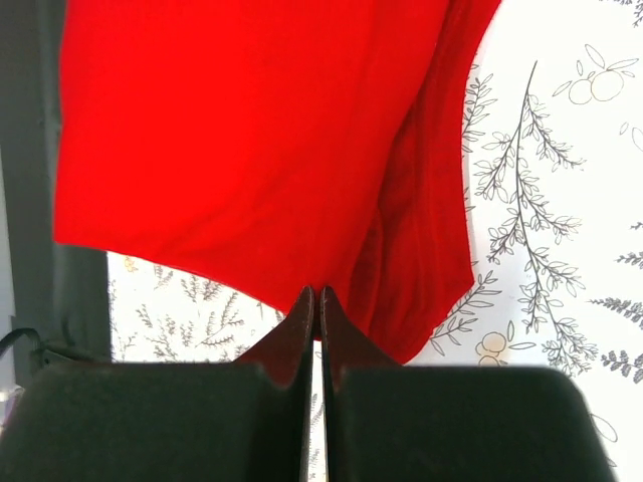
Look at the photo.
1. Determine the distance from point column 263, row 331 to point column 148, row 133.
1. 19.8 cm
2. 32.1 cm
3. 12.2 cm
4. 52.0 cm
3
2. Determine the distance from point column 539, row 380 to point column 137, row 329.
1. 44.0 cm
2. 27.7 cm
2
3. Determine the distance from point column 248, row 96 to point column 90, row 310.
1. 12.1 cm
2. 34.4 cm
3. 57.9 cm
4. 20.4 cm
4
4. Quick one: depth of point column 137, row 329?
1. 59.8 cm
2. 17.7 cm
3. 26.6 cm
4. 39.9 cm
3
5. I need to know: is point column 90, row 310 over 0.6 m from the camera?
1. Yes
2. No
2
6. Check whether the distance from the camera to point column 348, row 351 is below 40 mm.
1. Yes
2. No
2
